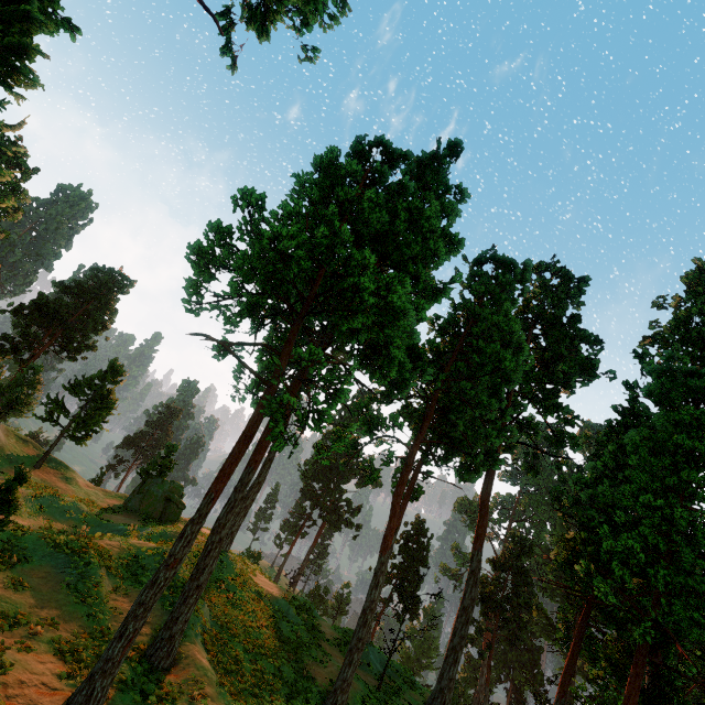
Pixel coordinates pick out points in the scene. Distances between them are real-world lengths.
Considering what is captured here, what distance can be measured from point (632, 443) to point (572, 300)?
23.9 meters

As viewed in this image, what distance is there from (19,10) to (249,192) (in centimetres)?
768

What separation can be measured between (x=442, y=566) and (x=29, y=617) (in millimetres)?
73164

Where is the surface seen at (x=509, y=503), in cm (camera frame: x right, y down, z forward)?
(3460, 3338, 7769)

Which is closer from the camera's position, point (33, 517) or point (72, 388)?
point (33, 517)

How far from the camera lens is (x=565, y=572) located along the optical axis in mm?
20828

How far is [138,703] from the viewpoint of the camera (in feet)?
36.7

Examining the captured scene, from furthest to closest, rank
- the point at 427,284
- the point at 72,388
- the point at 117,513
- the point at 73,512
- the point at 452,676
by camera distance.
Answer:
the point at 72,388 > the point at 117,513 > the point at 73,512 > the point at 452,676 > the point at 427,284

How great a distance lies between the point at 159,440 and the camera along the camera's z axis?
69312mm

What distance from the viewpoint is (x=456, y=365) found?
24422 mm

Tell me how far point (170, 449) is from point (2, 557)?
19.0 metres

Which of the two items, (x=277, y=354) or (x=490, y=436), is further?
(x=490, y=436)

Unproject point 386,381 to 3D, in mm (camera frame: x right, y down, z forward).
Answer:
(1576, 1369, 16531)

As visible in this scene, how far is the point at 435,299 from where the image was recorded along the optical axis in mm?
18953

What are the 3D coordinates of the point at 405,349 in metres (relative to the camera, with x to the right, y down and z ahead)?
(3.14, -0.16, 20.73)

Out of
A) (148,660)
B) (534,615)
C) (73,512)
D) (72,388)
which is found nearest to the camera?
(148,660)

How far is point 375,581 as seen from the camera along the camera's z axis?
61.6ft

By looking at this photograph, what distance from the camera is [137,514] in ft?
99.9

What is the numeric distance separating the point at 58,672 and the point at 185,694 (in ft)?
13.8

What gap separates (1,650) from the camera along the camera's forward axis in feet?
34.1

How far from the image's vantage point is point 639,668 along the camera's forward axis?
15.5 m

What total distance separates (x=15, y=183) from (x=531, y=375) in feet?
224

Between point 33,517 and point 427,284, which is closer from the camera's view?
point 427,284
